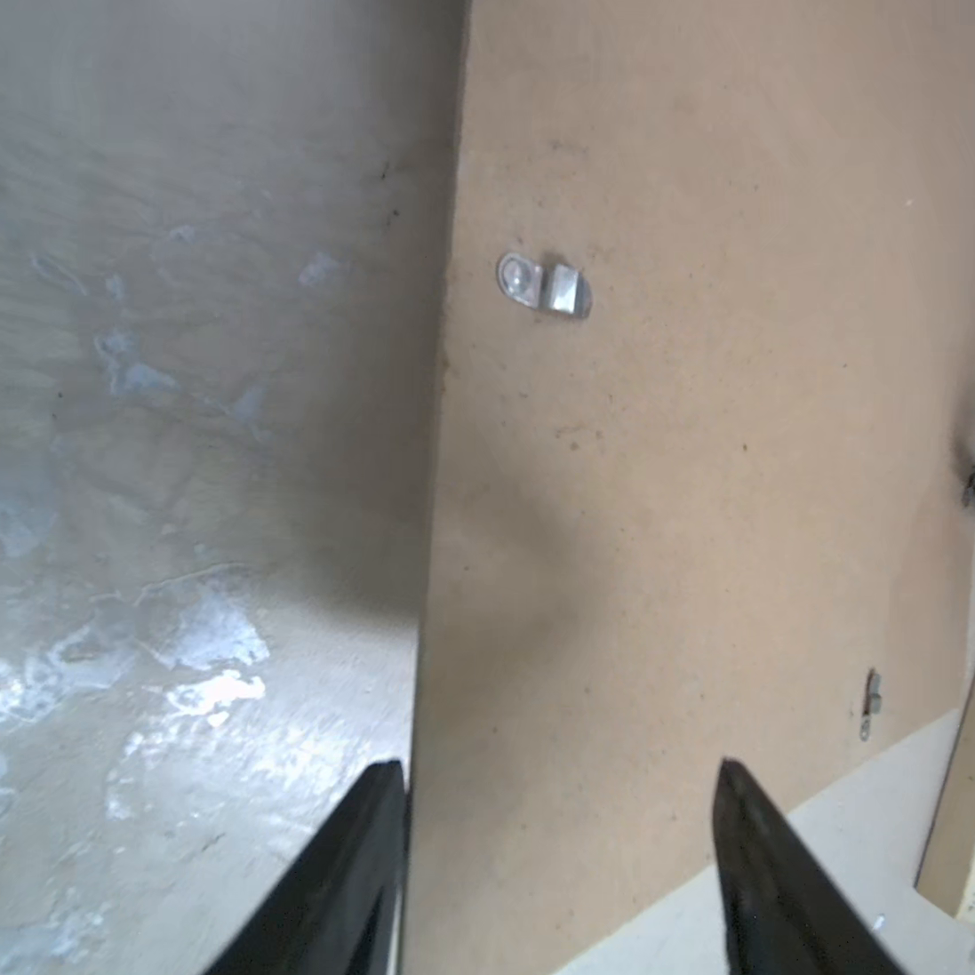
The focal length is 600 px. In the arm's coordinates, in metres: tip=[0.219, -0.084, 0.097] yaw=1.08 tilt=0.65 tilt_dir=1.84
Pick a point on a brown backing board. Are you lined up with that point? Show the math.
Brown backing board: at (740, 115)
Spot straight below the gripper: (404, 636)
Gap right in the image: about 0.068 m
Gap up in the image: about 0.127 m
Image right, in the arm's axes = (cos(yaw), sin(yaw)) = (cos(1.08), sin(1.08)) = (0.471, 0.882)
Image up, in the arm's axes = (-sin(yaw), cos(yaw)) = (-0.882, 0.471)
Move = gap right * image right + gap up * image up = 0.068 * (0.471, 0.882) + 0.127 * (-0.882, 0.471) = (-0.080, 0.120) m
Target = tip + move = (0.219, -0.084) + (-0.080, 0.120) = (0.139, 0.036) m
Length of the move = sqrt((-0.080)^2 + 0.120^2) = 0.144 m
Lined up (within 0.02 m)? 0.144 >= 0.02, so no
